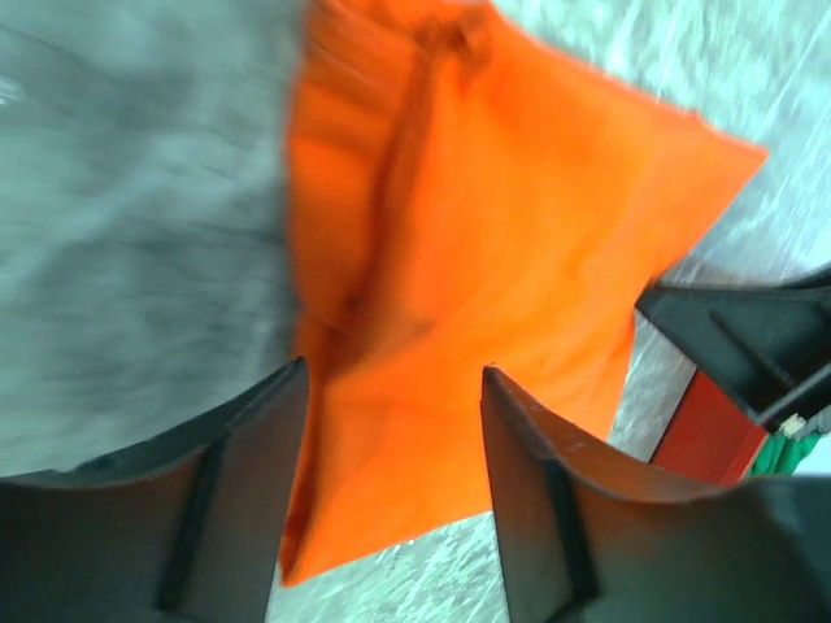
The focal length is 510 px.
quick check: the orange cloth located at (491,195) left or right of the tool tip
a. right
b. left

a

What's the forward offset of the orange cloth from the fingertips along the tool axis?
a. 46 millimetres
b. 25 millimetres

a

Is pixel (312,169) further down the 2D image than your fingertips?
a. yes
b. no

b

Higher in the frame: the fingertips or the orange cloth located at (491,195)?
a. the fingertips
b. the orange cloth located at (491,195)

b

